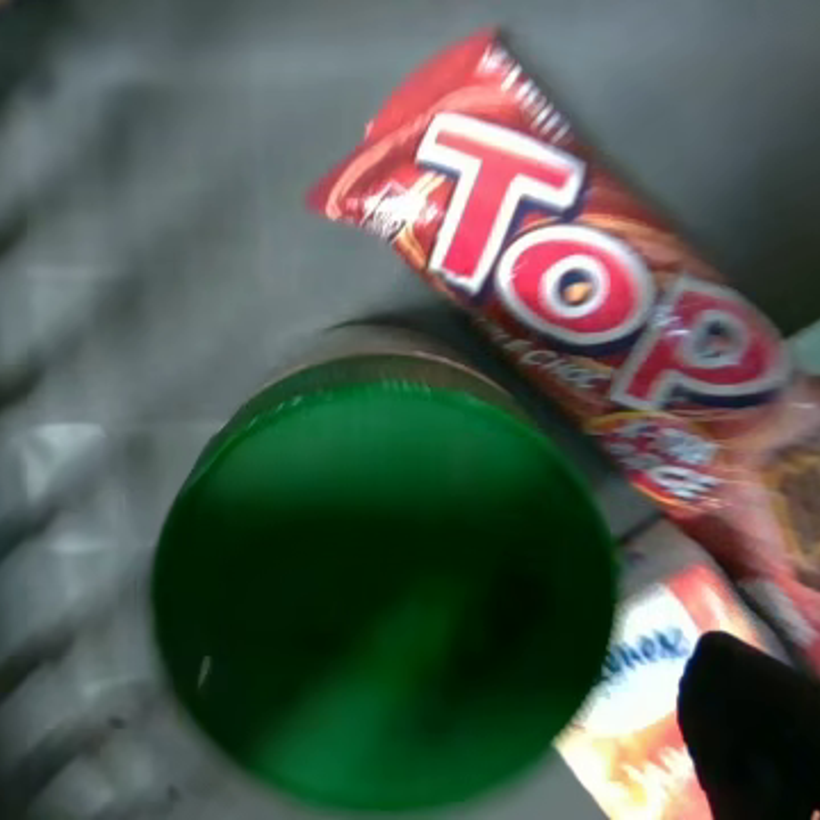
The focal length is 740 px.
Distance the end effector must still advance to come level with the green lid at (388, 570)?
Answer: 0.7 centimetres
